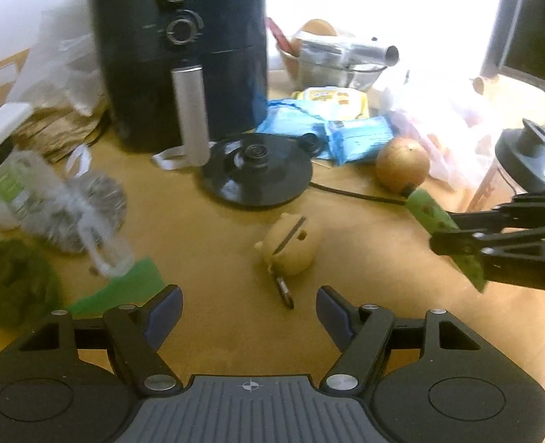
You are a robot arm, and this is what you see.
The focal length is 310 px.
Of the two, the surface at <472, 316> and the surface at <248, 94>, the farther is the surface at <248, 94>.
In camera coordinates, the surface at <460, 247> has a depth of 20 centimeters.
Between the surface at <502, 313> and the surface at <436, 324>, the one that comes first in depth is the surface at <436, 324>.
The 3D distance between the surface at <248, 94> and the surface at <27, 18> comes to 61 centimeters.
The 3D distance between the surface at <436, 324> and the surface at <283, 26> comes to 58 centimeters.
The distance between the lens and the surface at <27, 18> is 43 centimeters.
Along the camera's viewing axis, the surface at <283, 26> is 50 centimeters out.
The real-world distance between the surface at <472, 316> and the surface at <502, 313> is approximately 6 centimeters.
